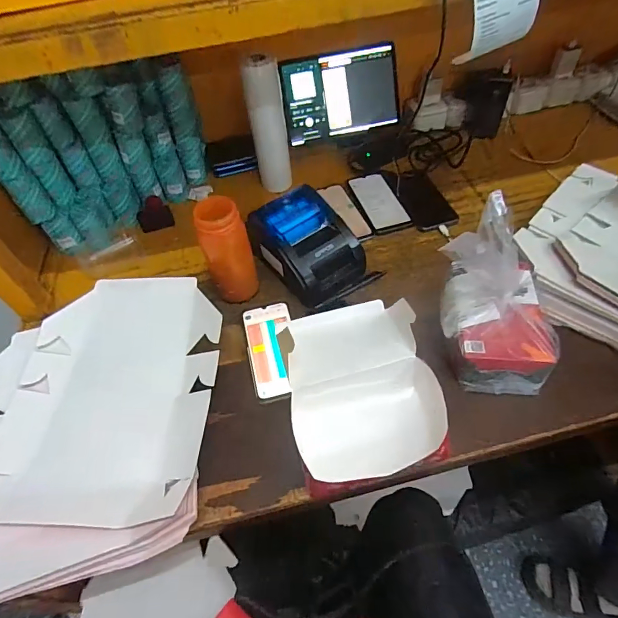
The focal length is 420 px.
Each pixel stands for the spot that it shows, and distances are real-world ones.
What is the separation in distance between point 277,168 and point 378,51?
1.113 feet

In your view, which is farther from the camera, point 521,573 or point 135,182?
point 521,573

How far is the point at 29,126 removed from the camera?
0.678 metres

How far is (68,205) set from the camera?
0.749m

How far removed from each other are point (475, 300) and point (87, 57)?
1.772 ft

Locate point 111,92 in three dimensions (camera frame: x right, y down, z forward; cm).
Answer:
(-33.2, -36.5, 70.0)

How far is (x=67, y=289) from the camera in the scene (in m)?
0.736

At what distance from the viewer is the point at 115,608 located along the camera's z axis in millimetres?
557

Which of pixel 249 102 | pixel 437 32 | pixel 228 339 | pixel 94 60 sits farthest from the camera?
pixel 437 32

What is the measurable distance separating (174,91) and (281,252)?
395 millimetres

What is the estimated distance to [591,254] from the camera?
2.188 ft

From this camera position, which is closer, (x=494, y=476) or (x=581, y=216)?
(x=581, y=216)

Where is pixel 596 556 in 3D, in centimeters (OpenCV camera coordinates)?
(71.8, 61.9, 104.1)

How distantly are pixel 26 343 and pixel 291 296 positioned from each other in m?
0.399

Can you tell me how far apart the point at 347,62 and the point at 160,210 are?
498mm

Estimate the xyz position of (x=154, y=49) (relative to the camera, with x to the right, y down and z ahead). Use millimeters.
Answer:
(-166, -279, 448)

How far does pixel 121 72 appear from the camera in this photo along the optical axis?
69.2 cm

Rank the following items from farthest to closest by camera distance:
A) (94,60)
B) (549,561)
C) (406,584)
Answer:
1. (549,561)
2. (406,584)
3. (94,60)

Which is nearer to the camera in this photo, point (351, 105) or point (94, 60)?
point (94, 60)

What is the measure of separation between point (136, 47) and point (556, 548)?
4.442ft

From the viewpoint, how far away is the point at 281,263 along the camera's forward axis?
0.674 metres

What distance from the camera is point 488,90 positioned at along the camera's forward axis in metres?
0.895

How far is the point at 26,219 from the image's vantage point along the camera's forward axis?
724 millimetres
